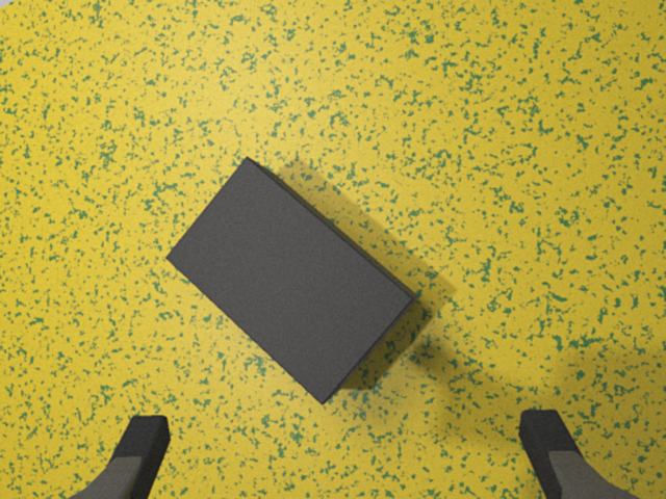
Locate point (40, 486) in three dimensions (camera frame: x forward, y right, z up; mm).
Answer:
(310, -158, -127)

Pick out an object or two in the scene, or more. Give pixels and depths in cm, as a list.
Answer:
- box [290, 280]: 24.6 cm

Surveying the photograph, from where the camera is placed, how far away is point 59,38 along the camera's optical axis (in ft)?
1.067

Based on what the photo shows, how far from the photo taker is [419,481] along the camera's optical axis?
269 millimetres

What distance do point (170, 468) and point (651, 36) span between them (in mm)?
310

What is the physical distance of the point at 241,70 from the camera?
30.1 cm

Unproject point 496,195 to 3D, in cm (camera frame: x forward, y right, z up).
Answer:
(27.0, 7.7, 2.5)

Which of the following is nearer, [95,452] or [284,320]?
[284,320]

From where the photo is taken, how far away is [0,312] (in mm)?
322

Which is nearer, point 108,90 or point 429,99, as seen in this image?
point 429,99

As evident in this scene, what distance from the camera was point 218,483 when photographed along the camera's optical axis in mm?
289

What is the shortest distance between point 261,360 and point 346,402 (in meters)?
0.047

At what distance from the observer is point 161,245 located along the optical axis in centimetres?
30.4

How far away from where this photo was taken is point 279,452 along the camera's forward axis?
284 mm

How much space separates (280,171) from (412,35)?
0.093m

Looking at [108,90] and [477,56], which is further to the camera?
[108,90]

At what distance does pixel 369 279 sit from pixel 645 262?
0.408 ft

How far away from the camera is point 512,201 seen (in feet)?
0.881
